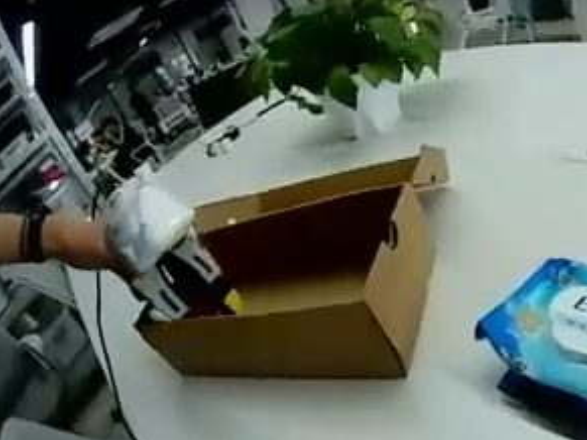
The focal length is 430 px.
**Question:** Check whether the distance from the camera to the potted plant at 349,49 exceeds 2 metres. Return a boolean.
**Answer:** false

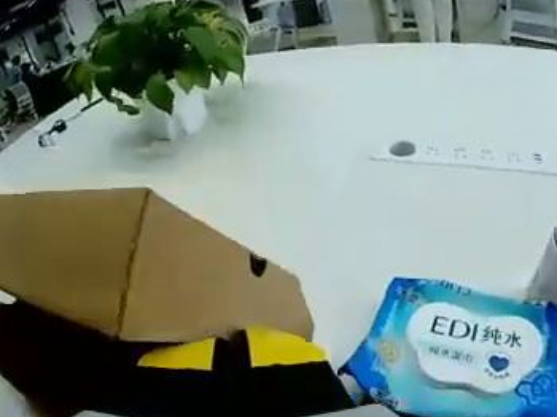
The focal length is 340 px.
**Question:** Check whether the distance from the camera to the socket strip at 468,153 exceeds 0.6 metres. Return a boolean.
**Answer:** false

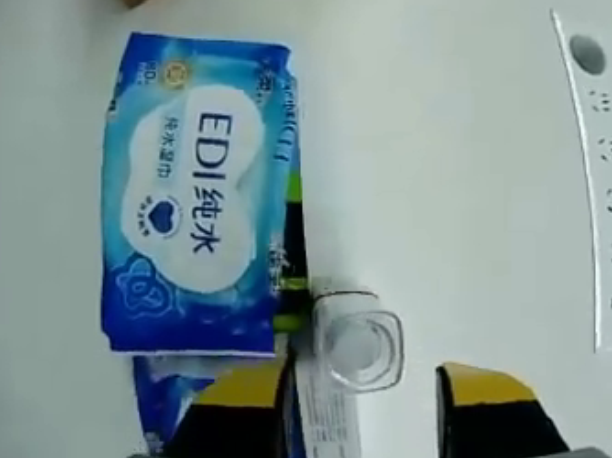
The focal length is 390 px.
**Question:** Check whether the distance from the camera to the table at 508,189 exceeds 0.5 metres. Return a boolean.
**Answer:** false

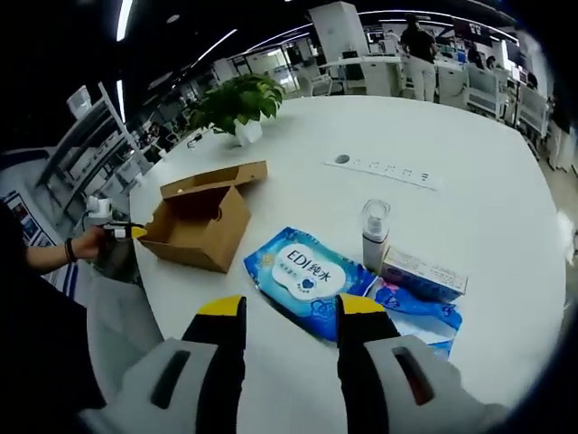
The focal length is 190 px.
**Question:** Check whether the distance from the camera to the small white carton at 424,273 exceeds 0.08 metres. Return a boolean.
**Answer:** true

